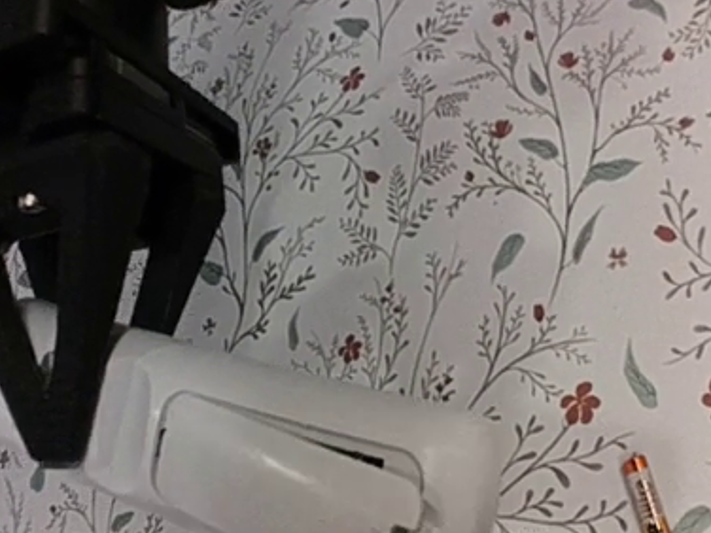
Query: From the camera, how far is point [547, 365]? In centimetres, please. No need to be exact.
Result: 28
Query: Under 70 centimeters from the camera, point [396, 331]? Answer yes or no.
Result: Yes
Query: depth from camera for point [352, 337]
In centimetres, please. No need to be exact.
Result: 34
